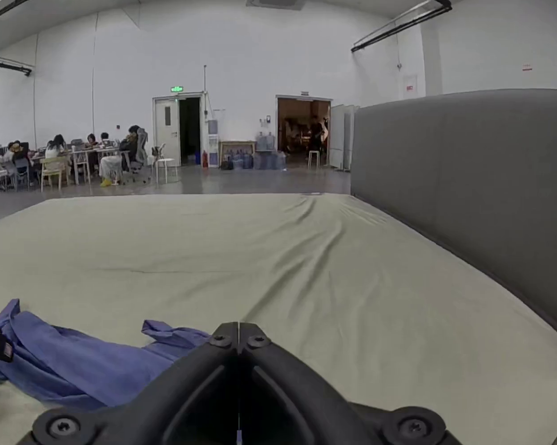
| sensor-to-pixel 408,297 distance (inches) | 19.8 |
| sensor-to-pixel 204,12 distance (inches) | 209.9 |
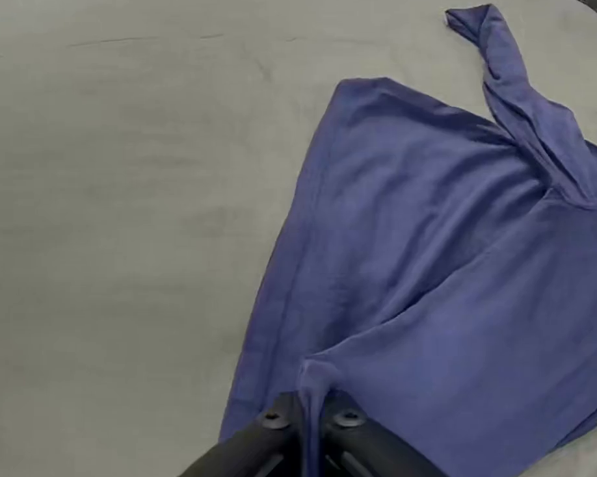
| sensor-to-pixel 6,123 distance (inches) | 11.0 |
| sensor-to-pixel 12,284 distance (inches) | 7.5 |
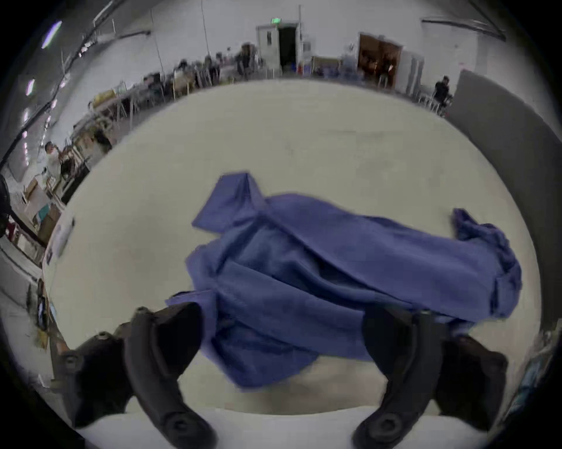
| sensor-to-pixel 163,223 distance (inches) | 7.7 |
| sensor-to-pixel 219,216 distance (inches) | 7.7 |
